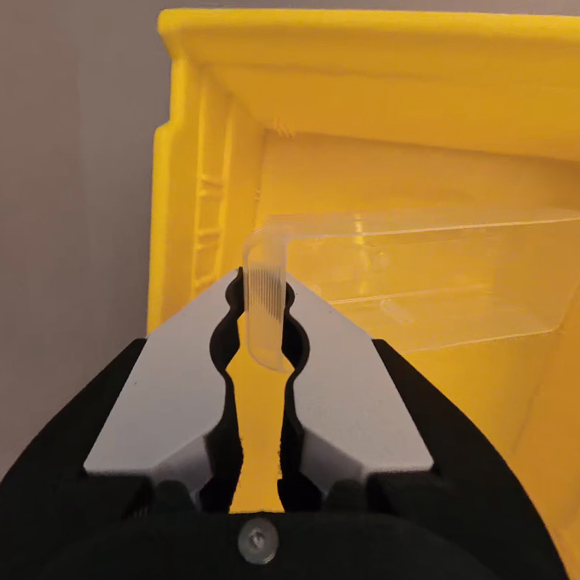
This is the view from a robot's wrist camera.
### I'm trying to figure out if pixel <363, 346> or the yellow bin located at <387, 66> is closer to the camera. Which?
Pixel <363, 346>

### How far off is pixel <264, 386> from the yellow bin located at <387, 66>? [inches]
7.7 inches

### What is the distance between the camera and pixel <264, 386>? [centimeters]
24.3 centimeters

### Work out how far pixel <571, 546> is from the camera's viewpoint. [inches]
6.8 inches

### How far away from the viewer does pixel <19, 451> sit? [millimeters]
304 millimeters

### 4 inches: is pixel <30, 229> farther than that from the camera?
Yes

